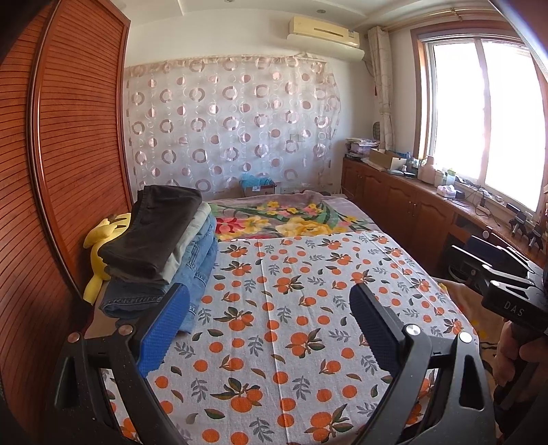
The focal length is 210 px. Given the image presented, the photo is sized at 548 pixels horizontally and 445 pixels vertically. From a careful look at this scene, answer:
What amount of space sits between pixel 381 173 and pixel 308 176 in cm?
80.2

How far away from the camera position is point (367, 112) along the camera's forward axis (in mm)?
2022

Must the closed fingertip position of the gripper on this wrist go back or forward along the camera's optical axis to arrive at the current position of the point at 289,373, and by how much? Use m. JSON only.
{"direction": "forward", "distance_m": 0.112}

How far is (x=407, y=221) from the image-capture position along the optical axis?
4.780ft

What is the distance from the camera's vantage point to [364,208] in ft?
6.540

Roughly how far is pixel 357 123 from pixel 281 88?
960mm

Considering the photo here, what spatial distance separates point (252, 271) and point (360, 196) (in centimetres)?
191.6

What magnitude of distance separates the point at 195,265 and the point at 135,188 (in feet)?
6.796

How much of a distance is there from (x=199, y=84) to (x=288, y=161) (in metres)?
1.211

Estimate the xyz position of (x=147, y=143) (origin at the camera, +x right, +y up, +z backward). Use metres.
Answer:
(-1.194, 0.856, -1.725)

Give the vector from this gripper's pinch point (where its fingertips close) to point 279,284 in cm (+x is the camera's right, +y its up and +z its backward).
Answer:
(2.0, -7.0, -27.5)

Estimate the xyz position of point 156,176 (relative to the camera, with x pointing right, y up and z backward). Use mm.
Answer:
(-1140, 550, -1891)

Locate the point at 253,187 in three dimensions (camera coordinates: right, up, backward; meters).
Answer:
(-0.143, 0.406, -1.967)

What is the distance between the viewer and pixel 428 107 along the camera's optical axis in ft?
4.438

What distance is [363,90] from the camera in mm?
1888

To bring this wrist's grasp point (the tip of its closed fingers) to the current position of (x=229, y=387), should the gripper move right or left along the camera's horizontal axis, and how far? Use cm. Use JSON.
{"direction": "left", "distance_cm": 5.1}

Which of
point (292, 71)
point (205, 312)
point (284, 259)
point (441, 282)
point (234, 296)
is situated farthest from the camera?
point (292, 71)

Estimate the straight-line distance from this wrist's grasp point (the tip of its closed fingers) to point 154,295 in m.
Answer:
0.206

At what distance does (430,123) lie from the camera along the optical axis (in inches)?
55.57

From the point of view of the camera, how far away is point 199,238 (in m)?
0.369

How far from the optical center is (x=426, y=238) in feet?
4.138

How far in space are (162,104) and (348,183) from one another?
2.123 meters

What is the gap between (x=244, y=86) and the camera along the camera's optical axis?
1.678 meters

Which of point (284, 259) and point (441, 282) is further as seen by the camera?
point (441, 282)

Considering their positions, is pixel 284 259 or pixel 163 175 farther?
pixel 163 175

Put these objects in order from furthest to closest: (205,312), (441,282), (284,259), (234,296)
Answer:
(441,282) > (284,259) > (234,296) > (205,312)
